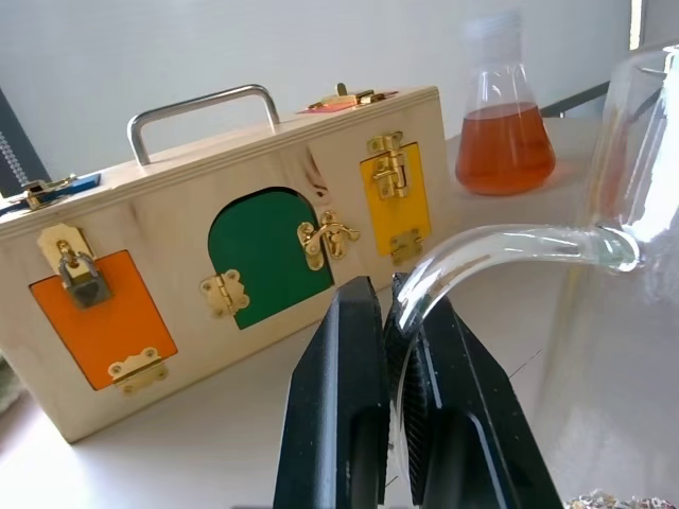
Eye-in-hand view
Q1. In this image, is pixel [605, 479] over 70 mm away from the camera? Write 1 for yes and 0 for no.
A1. 1

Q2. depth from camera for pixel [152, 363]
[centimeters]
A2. 24.7 cm

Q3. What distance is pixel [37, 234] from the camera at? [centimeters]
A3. 20.1 cm

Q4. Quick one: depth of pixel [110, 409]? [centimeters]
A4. 24.3 cm

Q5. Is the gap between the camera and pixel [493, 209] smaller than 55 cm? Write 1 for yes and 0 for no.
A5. 1

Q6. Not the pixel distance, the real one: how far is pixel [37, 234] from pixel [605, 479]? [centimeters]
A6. 26.1 cm

